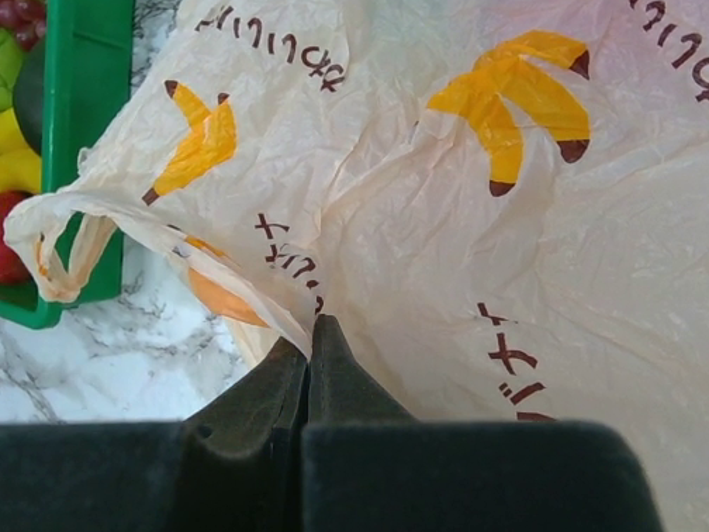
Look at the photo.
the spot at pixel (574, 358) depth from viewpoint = 17.5 centimetres
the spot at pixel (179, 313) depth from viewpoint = 35.7 centimetres
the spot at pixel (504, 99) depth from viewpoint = 18.4 centimetres
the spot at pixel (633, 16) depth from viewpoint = 18.2 centimetres
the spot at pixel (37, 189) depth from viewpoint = 38.8 centimetres
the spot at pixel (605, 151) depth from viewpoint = 18.7 centimetres
